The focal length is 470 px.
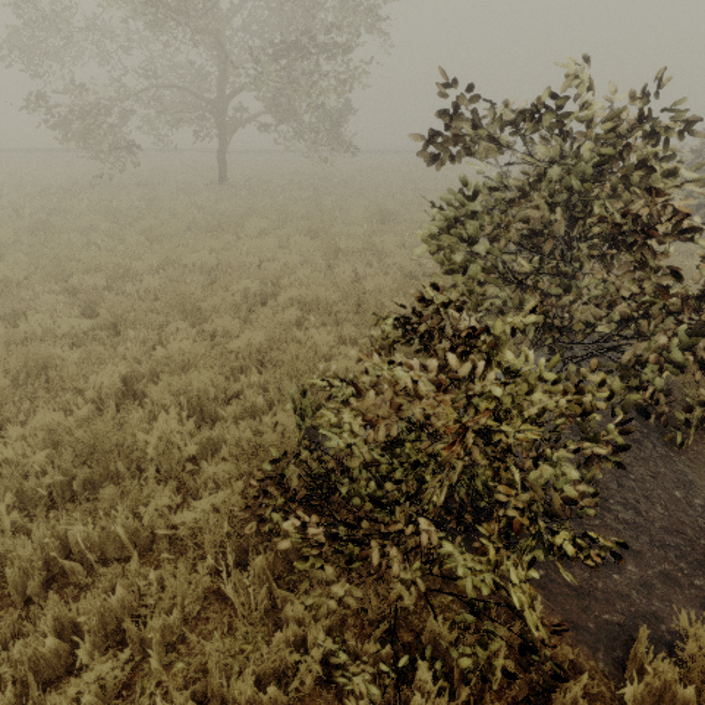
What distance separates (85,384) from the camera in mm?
5373

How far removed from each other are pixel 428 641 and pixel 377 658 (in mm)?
357

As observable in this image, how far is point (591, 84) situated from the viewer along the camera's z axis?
4.09 meters

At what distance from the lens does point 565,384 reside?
7.65 feet

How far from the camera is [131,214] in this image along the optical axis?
544 inches

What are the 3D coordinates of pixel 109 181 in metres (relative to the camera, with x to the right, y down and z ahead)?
(-9.99, -7.14, 19.24)

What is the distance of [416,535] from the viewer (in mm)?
2764

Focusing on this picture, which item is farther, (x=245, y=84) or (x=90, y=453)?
(x=245, y=84)

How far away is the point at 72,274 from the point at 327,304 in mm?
5461

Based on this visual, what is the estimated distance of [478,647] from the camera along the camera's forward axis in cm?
279

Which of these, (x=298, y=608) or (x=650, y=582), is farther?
(x=650, y=582)

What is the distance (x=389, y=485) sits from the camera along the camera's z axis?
8.09 feet

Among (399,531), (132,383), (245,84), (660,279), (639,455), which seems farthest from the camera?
(245,84)

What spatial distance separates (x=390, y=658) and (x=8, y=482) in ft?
10.9

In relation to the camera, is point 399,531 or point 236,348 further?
point 236,348

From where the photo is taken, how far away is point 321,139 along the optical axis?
20.4 meters

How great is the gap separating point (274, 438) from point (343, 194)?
15337 millimetres

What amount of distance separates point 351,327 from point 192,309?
2.54m

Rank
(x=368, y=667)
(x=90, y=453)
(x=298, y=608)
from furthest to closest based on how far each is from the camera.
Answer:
(x=90, y=453)
(x=298, y=608)
(x=368, y=667)

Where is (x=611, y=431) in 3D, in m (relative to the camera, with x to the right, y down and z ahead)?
(1.33, 0.39, 2.38)

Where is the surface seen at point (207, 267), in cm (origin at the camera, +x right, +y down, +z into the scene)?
(-291, -176, 952)

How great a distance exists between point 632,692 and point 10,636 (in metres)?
3.74

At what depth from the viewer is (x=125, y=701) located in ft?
10.0
